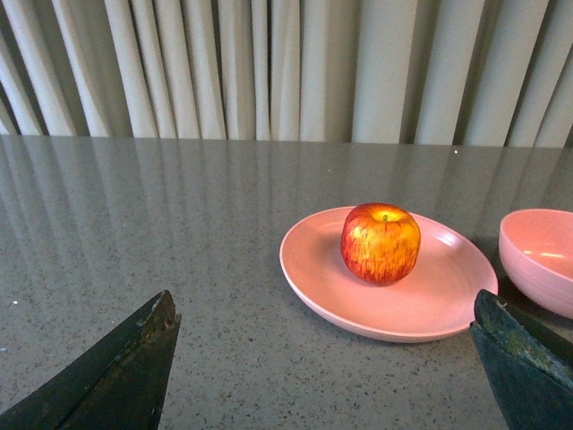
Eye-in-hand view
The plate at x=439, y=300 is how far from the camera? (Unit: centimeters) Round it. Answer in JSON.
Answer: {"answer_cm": 32}
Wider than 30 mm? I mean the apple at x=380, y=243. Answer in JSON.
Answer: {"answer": true}
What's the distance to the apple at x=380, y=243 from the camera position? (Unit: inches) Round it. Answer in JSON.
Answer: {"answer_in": 12}
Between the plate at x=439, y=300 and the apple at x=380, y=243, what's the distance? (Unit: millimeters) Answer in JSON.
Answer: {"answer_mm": 78}
